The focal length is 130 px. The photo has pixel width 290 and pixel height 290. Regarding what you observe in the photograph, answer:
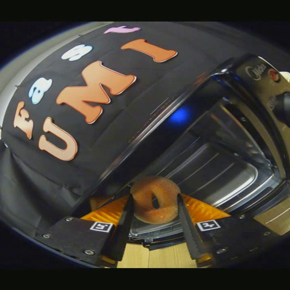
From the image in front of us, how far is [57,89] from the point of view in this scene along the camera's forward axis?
0.50 meters

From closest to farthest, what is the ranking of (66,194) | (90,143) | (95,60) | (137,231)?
(137,231), (95,60), (90,143), (66,194)

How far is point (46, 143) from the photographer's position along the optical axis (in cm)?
61.9

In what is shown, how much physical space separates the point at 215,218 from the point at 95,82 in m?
0.63

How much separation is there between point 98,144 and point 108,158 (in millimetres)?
100

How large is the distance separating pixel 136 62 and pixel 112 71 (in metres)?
0.11

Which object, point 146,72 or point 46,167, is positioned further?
point 46,167

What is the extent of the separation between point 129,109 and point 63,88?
1.215ft

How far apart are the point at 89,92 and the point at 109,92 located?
0.314ft

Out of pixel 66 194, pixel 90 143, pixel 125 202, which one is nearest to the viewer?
pixel 125 202

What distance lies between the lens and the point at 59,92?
19.80 inches

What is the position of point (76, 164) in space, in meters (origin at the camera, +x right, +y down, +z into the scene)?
(-0.401, 0.128, 0.689)

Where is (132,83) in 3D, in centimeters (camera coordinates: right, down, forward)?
(-5.7, -30.1, 50.6)

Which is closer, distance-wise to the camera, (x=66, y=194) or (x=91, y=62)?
(x=91, y=62)

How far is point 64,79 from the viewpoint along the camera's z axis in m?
0.48

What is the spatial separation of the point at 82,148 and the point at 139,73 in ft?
1.64

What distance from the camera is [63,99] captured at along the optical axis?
1.705 ft

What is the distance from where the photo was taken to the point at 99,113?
557mm

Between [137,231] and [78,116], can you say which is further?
[78,116]

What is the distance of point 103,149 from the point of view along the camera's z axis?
637mm

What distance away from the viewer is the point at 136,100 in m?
0.54

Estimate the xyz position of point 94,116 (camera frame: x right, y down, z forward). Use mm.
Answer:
(-234, -152, 563)

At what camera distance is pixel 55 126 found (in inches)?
22.54
